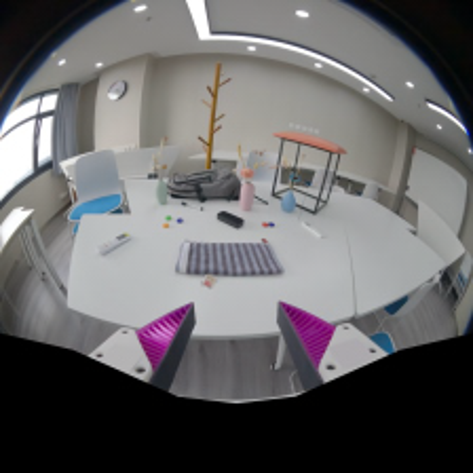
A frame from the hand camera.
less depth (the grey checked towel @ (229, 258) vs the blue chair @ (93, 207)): grey checked towel
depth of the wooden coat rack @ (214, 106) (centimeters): 126
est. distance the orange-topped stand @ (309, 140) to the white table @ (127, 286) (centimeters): 110
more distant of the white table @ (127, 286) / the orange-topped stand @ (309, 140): orange-topped stand
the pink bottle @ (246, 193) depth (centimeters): 96
